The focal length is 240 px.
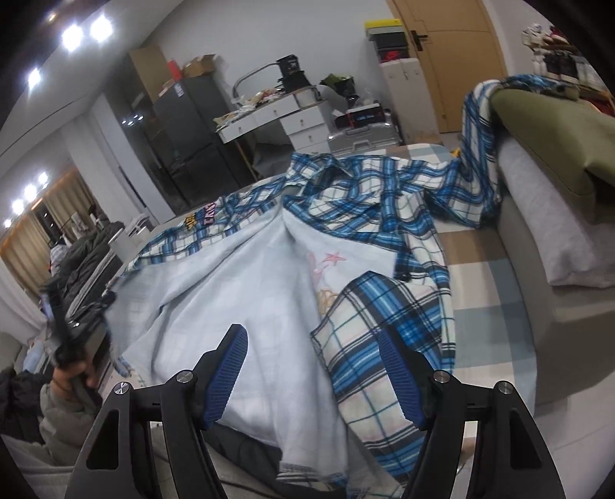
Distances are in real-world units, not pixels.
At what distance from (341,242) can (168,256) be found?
15.33 inches

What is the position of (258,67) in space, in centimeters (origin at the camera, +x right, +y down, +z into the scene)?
(-47.9, -165.7, 143.8)

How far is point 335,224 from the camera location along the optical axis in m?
0.349

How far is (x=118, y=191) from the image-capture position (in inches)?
86.58

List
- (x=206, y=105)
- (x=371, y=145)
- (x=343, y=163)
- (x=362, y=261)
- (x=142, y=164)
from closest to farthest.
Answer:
(x=362, y=261) < (x=343, y=163) < (x=371, y=145) < (x=206, y=105) < (x=142, y=164)

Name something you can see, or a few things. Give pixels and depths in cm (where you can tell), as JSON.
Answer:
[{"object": "checked cover", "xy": [481, 261], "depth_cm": 21.6}, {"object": "wooden door", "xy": [454, 58]}, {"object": "grey padded headboard", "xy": [552, 332]}, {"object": "large blue-and-white plaid shirt", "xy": [369, 192], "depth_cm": 38.1}, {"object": "olive cushion", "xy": [557, 134]}]

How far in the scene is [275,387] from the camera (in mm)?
177

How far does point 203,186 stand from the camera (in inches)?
82.55

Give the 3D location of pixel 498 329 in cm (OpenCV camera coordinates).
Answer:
(16.2, 5.7, 15.8)

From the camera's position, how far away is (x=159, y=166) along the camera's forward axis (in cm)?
203.2

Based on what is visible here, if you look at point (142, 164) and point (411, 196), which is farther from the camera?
point (142, 164)

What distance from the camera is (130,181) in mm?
2194

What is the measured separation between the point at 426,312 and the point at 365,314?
5.0 cm

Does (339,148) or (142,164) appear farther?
(142,164)

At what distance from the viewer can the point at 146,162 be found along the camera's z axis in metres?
2.025

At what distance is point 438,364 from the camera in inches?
5.79

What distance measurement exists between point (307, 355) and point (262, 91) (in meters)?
1.960

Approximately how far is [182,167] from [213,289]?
7.447 feet
